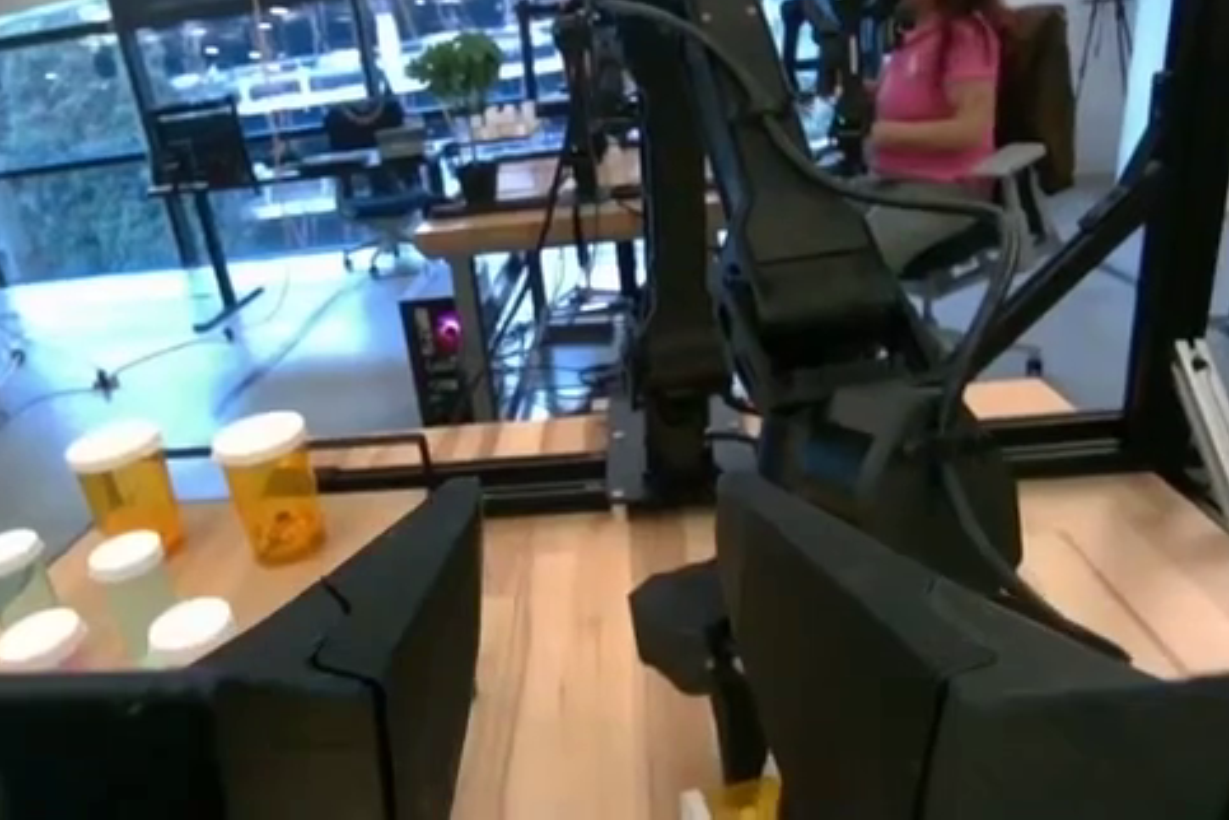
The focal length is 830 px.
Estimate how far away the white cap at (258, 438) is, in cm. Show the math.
True size ≈ 4.3 cm
Opposite edges: (215, 453), (304, 423)
Size in pixels = √((304 - 215)² + (453 - 423)²) = 94 px
Depth = focal length · true size / size in pixels = 830 · 4.3 / 94 = 38.0 cm
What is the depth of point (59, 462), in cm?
301.6
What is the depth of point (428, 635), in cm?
7.3
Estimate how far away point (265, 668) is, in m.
0.059
